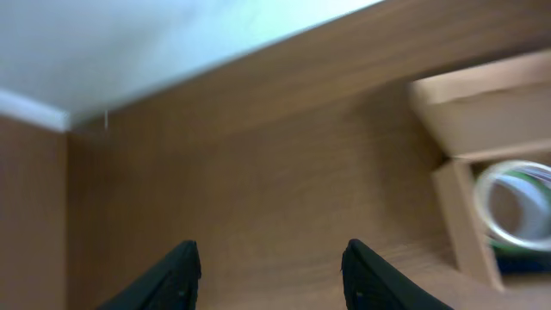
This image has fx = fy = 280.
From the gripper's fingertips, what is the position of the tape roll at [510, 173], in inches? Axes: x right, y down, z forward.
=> (10.5, -0.5, 8.6)
